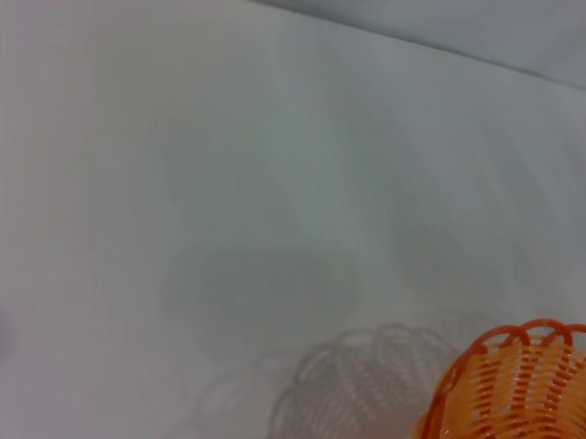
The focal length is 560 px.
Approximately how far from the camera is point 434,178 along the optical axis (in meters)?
0.427

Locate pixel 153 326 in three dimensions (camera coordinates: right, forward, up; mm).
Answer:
(-63, 262, -49)

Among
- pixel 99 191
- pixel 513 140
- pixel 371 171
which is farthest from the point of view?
pixel 513 140

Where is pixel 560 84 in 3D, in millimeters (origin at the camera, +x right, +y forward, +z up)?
(330, 679, 166)

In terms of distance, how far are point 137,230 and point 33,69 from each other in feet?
0.361

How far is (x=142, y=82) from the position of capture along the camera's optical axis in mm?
330

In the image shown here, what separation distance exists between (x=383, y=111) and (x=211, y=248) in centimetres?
20.3

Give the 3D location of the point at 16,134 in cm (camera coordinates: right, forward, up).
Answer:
(-13.6, 28.3, 4.4)

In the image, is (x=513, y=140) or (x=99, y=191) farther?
(x=513, y=140)

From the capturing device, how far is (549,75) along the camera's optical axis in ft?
2.133

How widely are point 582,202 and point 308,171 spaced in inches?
14.22

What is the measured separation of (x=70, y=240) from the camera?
268mm

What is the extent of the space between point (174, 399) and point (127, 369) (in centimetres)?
2.5

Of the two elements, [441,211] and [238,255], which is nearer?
[238,255]

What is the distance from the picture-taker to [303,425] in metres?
0.281

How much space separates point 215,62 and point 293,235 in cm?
12.9

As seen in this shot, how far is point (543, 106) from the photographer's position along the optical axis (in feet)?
2.063

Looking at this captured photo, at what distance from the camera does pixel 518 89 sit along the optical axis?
60.6 centimetres

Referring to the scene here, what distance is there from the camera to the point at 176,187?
0.303 metres

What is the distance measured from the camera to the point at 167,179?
30.2 cm

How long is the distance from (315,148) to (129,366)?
0.185 metres

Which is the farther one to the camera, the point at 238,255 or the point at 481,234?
the point at 481,234

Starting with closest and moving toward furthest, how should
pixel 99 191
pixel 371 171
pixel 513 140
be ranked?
pixel 99 191 < pixel 371 171 < pixel 513 140
